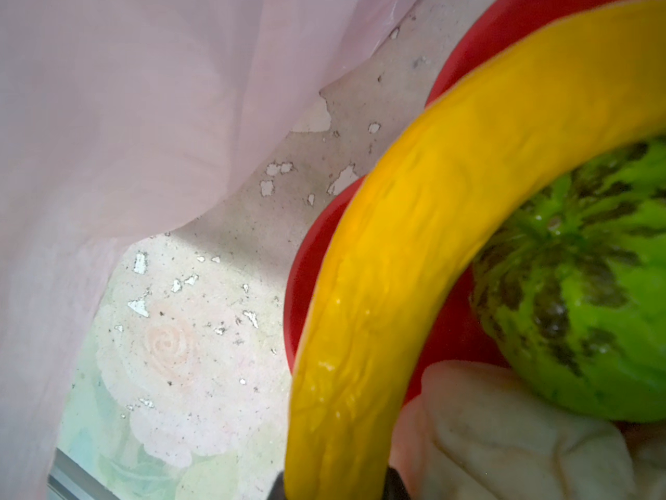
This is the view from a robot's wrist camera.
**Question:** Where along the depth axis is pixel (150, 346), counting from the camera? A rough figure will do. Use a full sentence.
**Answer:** From where the picture was taken, pixel (150, 346) is about 20 cm away.

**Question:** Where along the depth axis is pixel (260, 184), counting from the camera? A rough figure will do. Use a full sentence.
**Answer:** From where the picture was taken, pixel (260, 184) is about 18 cm away.

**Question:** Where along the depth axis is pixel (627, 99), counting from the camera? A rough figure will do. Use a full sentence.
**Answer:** From where the picture was taken, pixel (627, 99) is about 6 cm away.

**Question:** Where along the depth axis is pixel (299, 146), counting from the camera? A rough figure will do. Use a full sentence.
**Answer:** From where the picture was taken, pixel (299, 146) is about 17 cm away.

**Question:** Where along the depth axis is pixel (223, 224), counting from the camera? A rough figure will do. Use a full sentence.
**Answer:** From where the picture was taken, pixel (223, 224) is about 19 cm away.

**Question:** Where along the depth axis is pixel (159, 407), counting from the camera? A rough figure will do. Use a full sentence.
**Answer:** From where the picture was taken, pixel (159, 407) is about 20 cm away.

